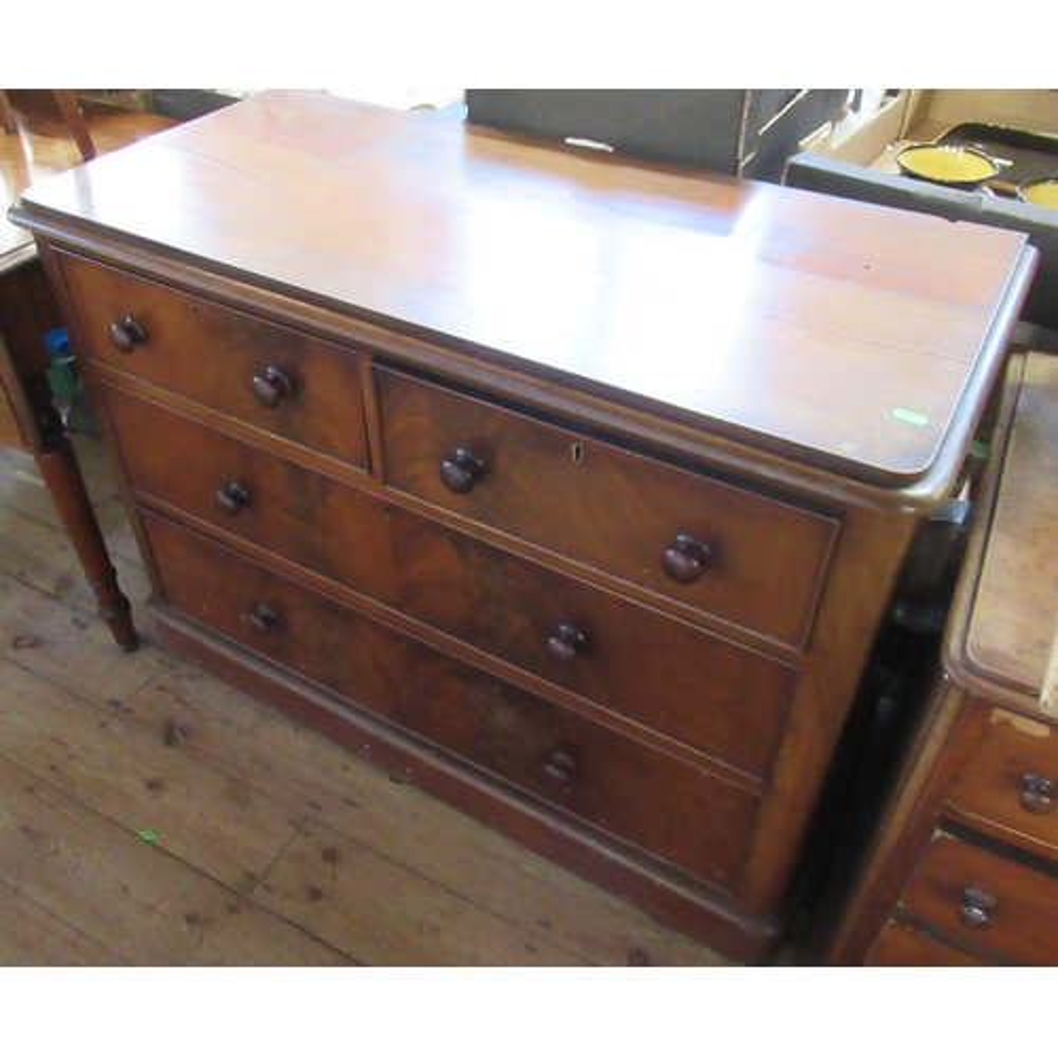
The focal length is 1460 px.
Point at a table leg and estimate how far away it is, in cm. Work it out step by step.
Location: (81, 519)
Edge pixels: (34, 394), (130, 650)
Span in pixels = √((130 − 34)² + (650 − 394)²) = 273 px
True span ≈ 41.3 cm
Depth = focal length × true span / span in pixels = 1460 × 41.3 / 273 = 220.9 cm
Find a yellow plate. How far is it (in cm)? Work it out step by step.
Location: (946, 163)
Edge pixels: (898, 157), (997, 170)
Span in pixels = √((997 − 898)² + (170 − 157)²) = 100 px
True span ≈ 14.0 cm
Depth = focal length × true span / span in pixels = 1460 × 14.0 / 100 = 204.4 cm
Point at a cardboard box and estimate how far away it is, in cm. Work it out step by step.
Location: (669, 123)
Edge pixels: (470, 111), (830, 123)
Span in pixels = √((830 − 470)² + (123 − 111)²) = 360 px
True span ≈ 47.1 cm
Depth = focal length × true span / span in pixels = 1460 × 47.1 / 360 = 191.0 cm
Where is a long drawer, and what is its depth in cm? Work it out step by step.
Location: (464, 587)
Edge pixels: (108, 409), (781, 726)
Span in pixels = √((781 − 108)² + (726 − 409)²) = 744 px
True span ≈ 94.0 cm
Depth = focal length × true span / span in pixels = 1460 × 94.0 / 744 = 184.5 cm
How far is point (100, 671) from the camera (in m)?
2.375
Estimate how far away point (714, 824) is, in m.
1.841
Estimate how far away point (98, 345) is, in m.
1.972
